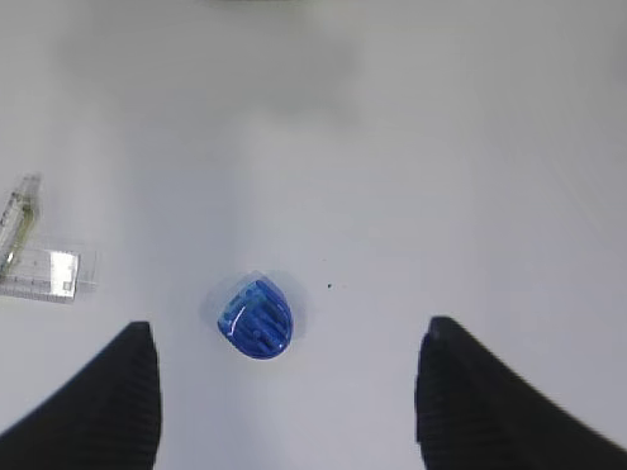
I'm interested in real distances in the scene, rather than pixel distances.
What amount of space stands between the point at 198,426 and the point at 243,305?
79 mm

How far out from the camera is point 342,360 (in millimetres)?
371

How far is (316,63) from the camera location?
36.7cm

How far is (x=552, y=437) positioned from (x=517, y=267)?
30.4 centimetres

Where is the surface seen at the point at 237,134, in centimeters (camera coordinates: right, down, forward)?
(-4.5, -6.0, 36.8)

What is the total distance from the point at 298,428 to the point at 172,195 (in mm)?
156

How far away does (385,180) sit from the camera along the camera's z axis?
36.9cm

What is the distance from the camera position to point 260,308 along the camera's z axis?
1.168 ft

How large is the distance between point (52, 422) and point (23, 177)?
1.059ft

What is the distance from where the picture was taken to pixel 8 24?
366 mm

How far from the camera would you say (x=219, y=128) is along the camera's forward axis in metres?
0.367

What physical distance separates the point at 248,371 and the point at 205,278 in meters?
0.061

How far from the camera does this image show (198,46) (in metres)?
0.366

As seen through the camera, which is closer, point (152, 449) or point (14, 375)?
point (152, 449)

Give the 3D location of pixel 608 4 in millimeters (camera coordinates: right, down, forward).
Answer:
(172, -135, 367)

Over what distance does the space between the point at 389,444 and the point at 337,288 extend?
95 millimetres

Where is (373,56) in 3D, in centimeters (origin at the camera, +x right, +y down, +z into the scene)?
(3.5, -10.6, 36.7)

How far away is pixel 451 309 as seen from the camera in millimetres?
370

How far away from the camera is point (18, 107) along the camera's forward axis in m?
0.366

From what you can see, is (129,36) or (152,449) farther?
(129,36)

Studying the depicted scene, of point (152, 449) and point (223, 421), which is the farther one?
point (223, 421)
